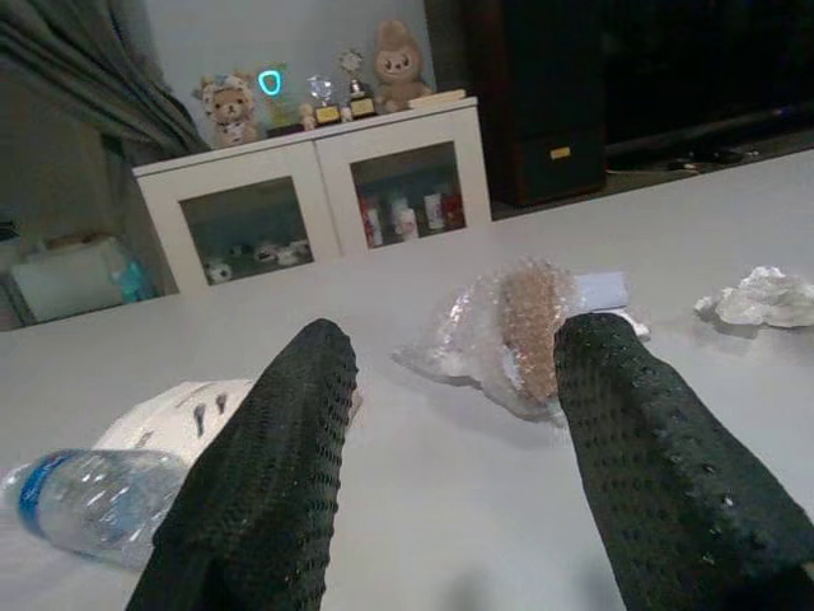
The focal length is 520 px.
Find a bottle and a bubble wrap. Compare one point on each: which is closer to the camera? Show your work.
Bottle: at (97, 503), depth ≈ 26.3 cm
Bubble wrap: at (490, 336), depth ≈ 31.9 cm
Compare the depths: 26.3 < 31.9
Closer: bottle
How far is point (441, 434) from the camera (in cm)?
30.8
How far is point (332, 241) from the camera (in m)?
1.120
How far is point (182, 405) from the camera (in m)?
0.335
